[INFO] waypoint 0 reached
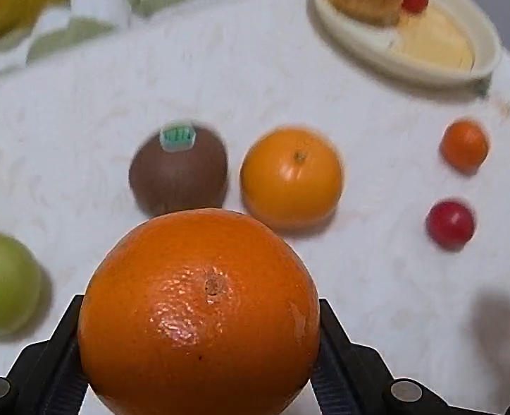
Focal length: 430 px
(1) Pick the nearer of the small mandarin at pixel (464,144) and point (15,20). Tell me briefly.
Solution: The small mandarin at pixel (464,144) is in front.
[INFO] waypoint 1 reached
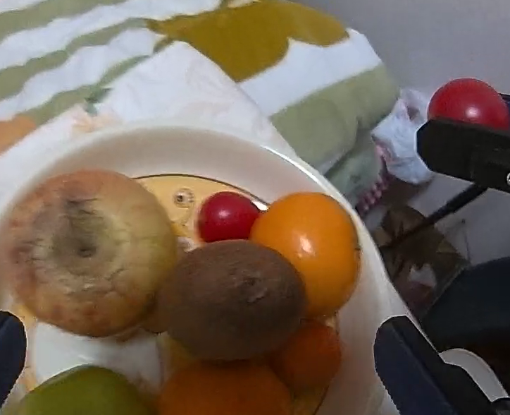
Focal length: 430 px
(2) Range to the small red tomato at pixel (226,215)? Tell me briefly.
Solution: Estimated at 20.7 cm.
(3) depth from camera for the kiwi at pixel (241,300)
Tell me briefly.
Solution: That's 13.6 cm.
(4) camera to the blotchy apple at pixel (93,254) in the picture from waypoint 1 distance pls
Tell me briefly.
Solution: Around 15.1 cm.
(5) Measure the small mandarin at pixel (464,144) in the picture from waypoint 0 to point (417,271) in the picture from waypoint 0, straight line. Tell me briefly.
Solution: Estimated: 10.2 cm.
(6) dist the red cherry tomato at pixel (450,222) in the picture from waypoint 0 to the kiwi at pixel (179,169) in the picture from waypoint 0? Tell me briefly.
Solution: They're about 16.9 cm apart.
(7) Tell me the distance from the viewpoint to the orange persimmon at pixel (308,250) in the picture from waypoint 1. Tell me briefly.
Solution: It's roughly 17.7 cm from the lens.
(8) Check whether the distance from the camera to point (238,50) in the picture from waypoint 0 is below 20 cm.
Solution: No.
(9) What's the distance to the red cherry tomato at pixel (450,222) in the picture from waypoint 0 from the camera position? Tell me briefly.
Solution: 25.5 cm or so.
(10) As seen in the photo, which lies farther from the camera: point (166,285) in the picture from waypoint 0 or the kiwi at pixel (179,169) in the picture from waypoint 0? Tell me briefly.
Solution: The kiwi at pixel (179,169) in the picture from waypoint 0 sits farther back.
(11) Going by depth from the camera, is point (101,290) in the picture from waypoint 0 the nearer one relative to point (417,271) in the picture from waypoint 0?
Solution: Yes.
